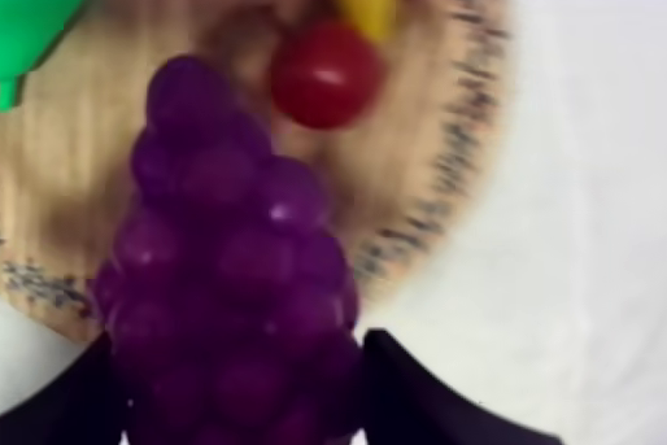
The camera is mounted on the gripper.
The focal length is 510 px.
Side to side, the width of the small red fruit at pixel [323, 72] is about 1.6 inches.
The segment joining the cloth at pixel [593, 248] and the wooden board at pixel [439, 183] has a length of 5.1 inches.
